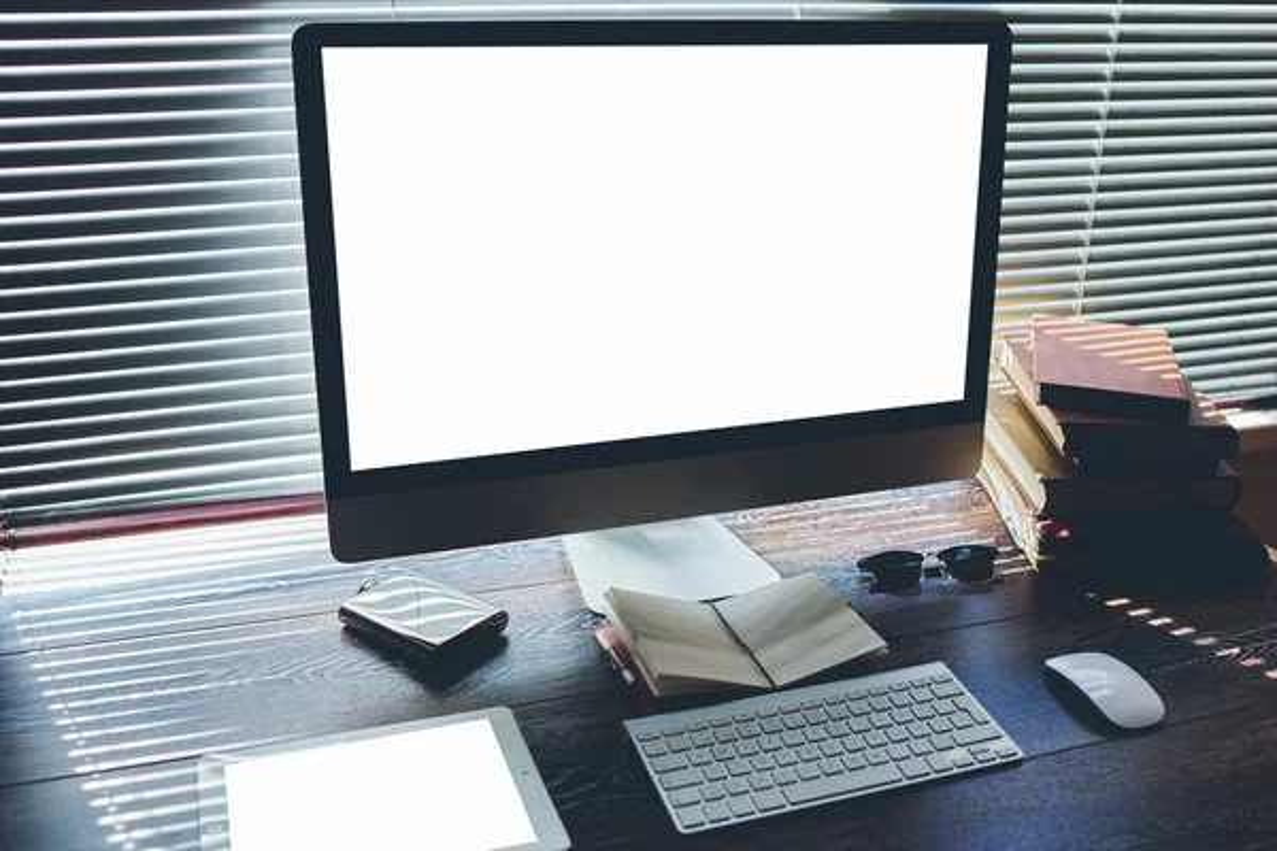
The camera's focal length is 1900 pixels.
Input: What is the Euclidean distance between the computer monitor located at x=645, y=275 and the red book located at x=1122, y=430? In meters, please. Tell me briefly.
Output: I get 0.50 meters.
Input: Can I get the width of the computer monitor? In meters, please. Tell me briefly.
Output: The computer monitor: about 0.59 meters.
Input: Give an estimate of the overall length of the wireless keyboard. In meters, please. Tell me briefly.
Output: It comes to about 0.28 meters.
Input: Give an estimate of the overall length of the red book located at x=1122, y=430. In meters, please. Tell me briefly.
Output: Around 0.23 meters, longest side.
Input: How far away from the viewer does the computer monitor sit? In meters, please. Tell me briefly.
Output: Around 1.64 meters.
Input: Guess how far the wireless keyboard is from the lens. In meters, please. Tell me briefly.
Output: About 1.50 meters from the camera.
